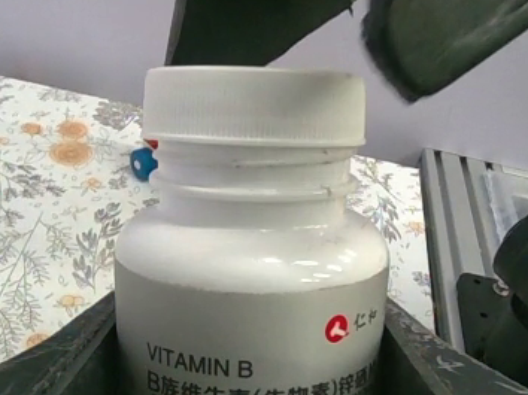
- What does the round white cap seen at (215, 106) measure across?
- 1.1 cm
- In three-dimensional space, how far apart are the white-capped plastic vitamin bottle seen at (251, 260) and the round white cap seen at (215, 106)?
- 2.4 cm
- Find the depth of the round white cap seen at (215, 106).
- 9.6 cm
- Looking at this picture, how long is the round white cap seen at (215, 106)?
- 3.5 cm
